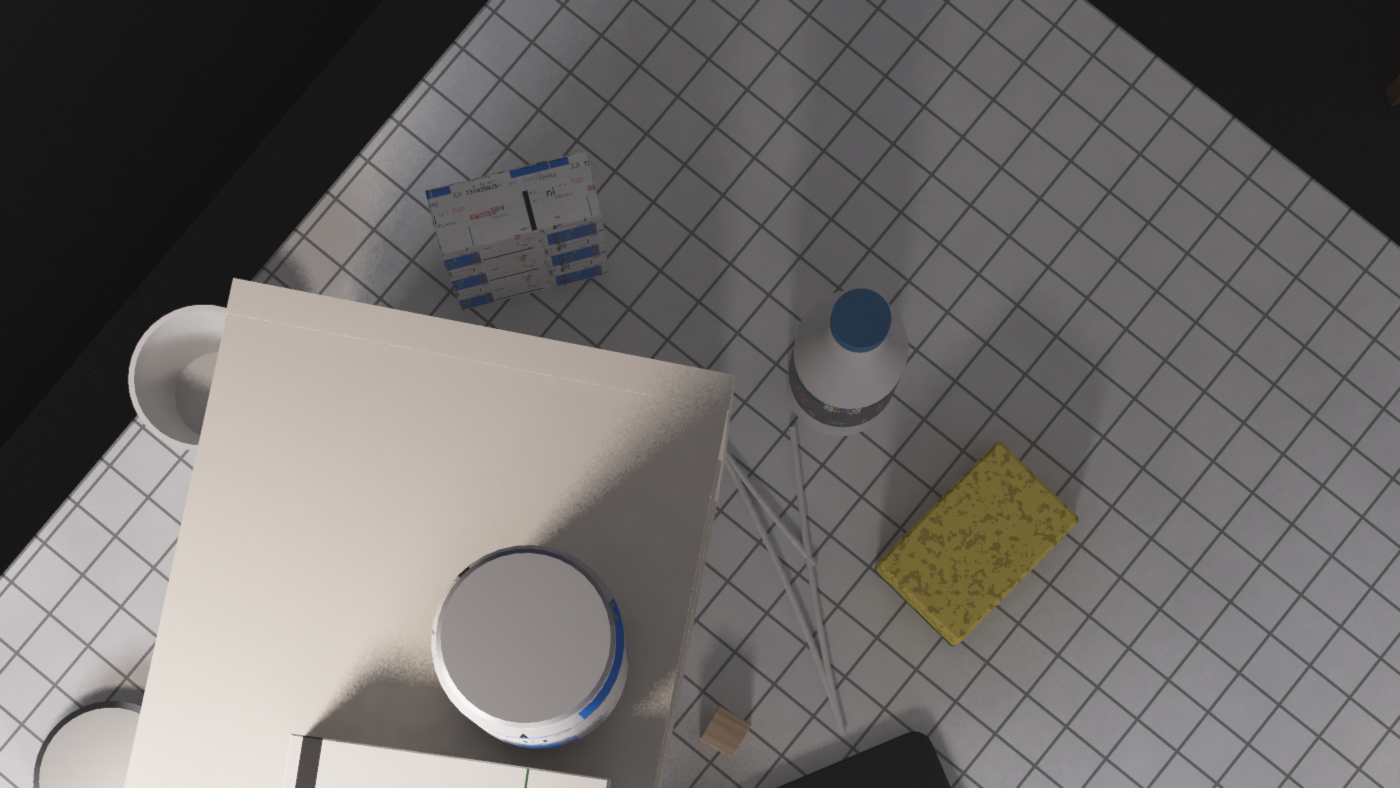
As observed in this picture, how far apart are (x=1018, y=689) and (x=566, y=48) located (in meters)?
0.446

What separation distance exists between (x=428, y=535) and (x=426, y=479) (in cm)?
2.5

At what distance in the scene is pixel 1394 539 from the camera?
1.912m

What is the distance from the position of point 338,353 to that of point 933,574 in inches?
18.43

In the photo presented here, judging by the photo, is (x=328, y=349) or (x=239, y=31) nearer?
(x=328, y=349)

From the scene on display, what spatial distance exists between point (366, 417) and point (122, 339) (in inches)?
48.94

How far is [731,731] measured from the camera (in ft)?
6.147

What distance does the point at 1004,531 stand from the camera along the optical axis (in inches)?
73.83

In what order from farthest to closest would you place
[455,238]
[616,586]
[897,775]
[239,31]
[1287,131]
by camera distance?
[1287,131]
[239,31]
[897,775]
[455,238]
[616,586]

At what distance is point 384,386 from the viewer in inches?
59.93

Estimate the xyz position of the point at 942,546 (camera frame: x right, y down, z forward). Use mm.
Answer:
(134, 84, 1874)

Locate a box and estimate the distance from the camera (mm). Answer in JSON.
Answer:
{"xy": [520, 230], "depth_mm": 1756}

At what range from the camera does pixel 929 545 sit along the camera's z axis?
1.874 m

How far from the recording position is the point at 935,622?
187.1 centimetres

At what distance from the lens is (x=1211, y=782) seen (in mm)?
1893

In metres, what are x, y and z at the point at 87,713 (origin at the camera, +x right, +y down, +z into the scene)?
(-0.335, 0.175, 1.859)

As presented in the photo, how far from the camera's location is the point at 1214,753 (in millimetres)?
1895

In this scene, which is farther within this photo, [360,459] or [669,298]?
[669,298]
